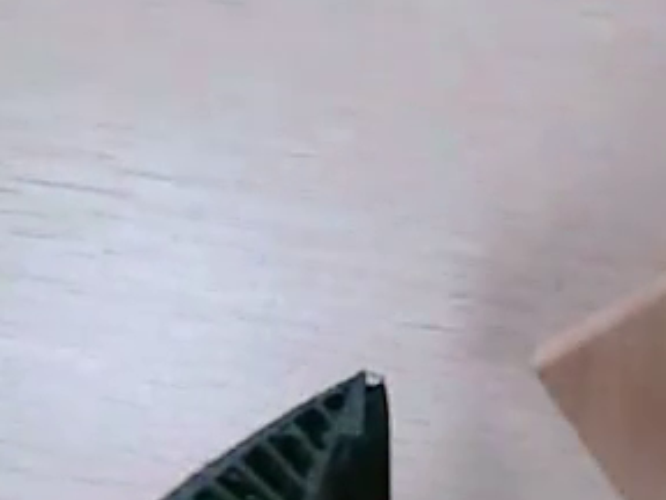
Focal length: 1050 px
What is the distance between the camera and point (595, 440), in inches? 5.3 inches.
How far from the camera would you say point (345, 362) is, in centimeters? 14.7 centimeters.
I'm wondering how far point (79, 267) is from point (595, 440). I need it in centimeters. 7.8 centimeters.
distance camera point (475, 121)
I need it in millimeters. 134 millimeters.
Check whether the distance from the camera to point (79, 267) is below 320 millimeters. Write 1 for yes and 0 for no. 1
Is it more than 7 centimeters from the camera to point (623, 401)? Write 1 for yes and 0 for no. 1
